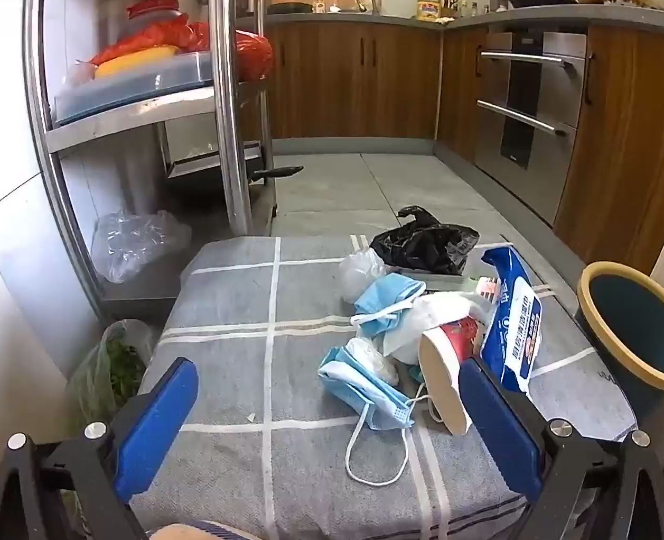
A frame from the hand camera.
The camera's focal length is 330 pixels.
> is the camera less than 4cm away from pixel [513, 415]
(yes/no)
No
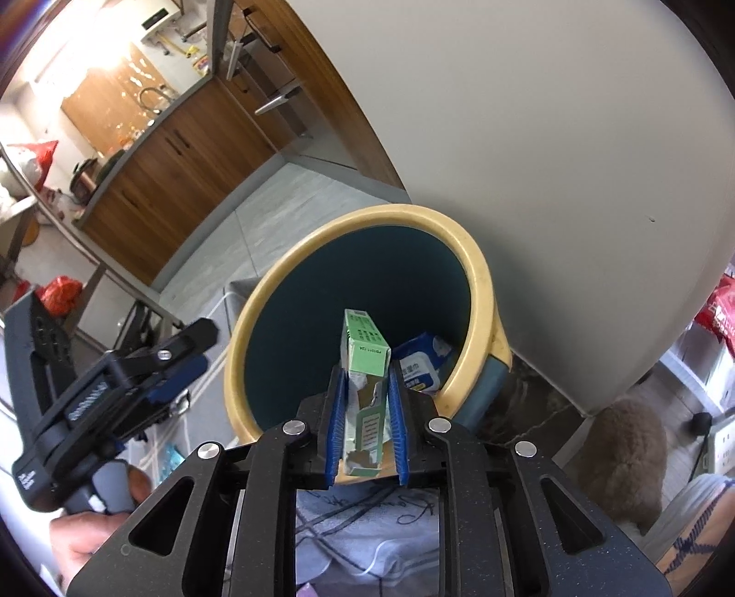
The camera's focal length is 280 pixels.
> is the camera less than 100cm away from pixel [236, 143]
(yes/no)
No
